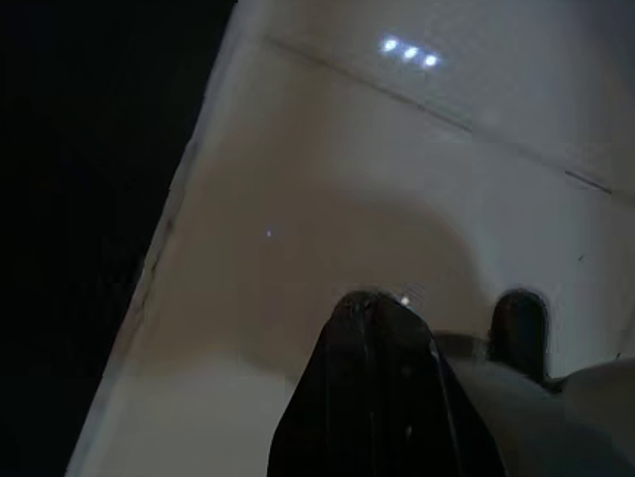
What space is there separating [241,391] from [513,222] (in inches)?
13.51

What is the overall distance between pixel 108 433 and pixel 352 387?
0.586 meters

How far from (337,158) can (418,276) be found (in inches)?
5.98

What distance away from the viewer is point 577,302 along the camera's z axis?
0.661 meters

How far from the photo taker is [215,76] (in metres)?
0.592

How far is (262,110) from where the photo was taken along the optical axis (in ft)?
1.979

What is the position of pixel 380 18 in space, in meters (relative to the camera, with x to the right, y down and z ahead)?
(0.065, -0.225, 0.614)

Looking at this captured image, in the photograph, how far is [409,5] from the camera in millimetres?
617

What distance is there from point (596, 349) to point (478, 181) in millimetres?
241

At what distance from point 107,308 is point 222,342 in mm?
117

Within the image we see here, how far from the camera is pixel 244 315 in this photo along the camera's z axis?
609 millimetres

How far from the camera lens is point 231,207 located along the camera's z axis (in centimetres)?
60.2

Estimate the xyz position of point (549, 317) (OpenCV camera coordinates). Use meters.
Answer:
(0.261, 0.089, 0.658)

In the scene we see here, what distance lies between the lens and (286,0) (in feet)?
1.965

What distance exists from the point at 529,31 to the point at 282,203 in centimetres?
32.3

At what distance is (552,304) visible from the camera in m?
0.657

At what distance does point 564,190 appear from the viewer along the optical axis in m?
0.653

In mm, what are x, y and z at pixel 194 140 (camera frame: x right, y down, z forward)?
(-120, -96, 592)
